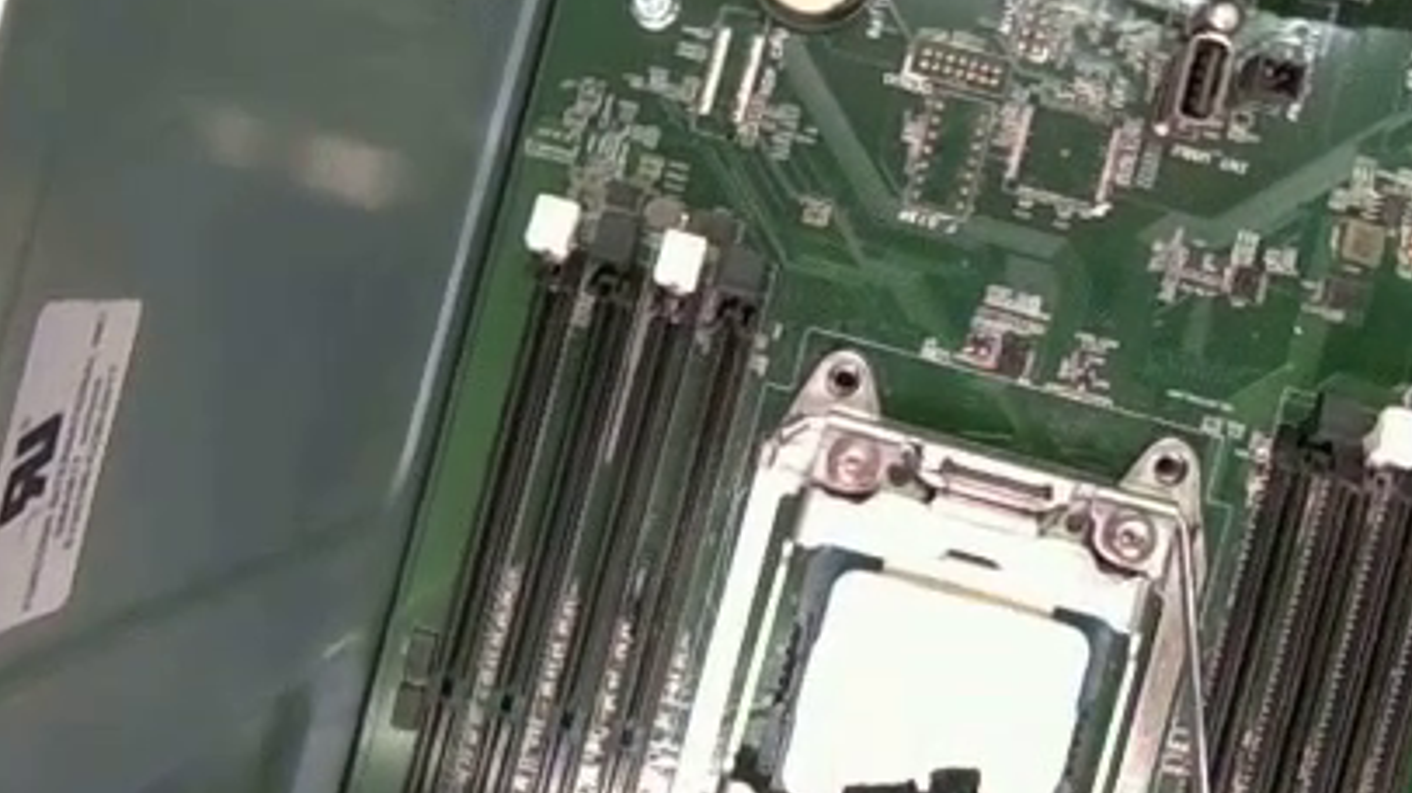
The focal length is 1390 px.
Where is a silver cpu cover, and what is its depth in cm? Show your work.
Pixel: (940, 606)
Endpoints: (715, 646), (1170, 729)
Size in pixels = √((1170 − 715)² + (729 − 646)²) = 463 px
Real size ≈ 7.6 cm
Depth = focal length × real size / size in pixels = 1390 × 7.6 / 463 = 22.8 cm
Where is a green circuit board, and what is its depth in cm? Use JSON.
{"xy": [1072, 276], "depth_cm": 22.9}
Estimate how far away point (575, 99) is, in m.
0.230
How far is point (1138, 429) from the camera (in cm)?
22.9
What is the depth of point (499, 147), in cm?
22.5
